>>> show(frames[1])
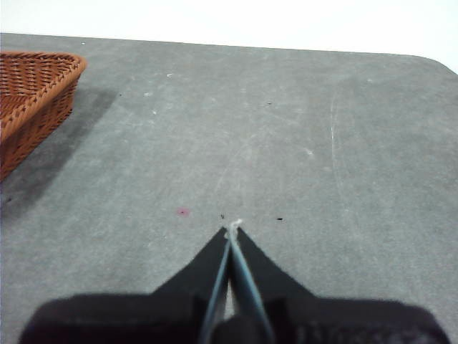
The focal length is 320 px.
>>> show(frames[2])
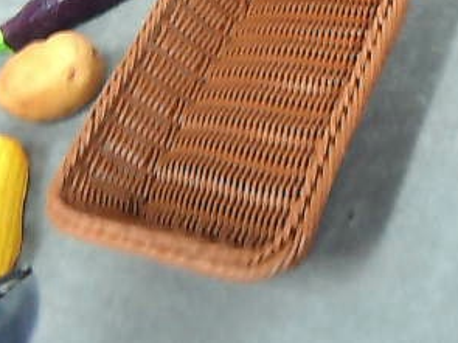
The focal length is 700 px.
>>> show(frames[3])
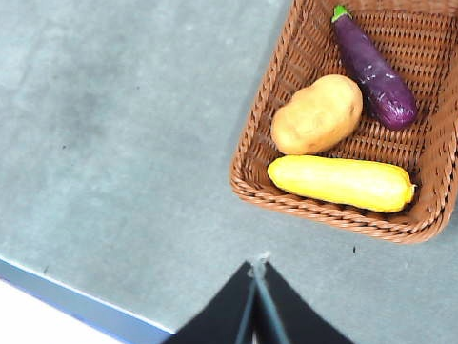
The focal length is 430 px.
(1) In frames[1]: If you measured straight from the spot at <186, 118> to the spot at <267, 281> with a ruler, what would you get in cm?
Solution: 36.8 cm
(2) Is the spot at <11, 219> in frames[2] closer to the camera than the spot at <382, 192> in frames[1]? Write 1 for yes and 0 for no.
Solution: 0
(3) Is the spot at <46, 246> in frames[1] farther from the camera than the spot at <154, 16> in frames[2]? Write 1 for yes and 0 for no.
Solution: 0
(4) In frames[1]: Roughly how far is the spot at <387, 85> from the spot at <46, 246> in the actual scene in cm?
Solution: 54.8 cm
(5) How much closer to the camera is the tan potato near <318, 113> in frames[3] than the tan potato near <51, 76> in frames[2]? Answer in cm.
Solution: 18.6 cm
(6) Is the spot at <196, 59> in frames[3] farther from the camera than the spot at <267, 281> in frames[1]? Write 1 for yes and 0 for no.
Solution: 1
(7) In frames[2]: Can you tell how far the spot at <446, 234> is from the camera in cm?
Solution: 39.7 cm
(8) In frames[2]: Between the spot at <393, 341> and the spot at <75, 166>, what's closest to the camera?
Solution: the spot at <393, 341>
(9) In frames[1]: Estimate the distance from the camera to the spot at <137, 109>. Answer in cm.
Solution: 44.4 cm
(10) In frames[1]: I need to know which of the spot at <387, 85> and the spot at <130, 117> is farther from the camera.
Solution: the spot at <387, 85>
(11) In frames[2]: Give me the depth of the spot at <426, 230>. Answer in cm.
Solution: 40.5 cm
